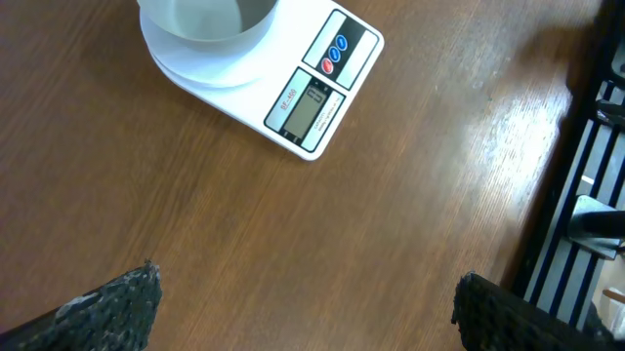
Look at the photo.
Q: Is the target, the scale at (283, 81), left or right of where the fingers are?
A: left
Q: how far do the fingers have to go forward to get to the scale at (283, 81)
A: around 24.1 cm
Q: How far is the scale at (283, 81) from the tool's pointing line, up or down, in the wrist camera image?
A: up 2.0 cm
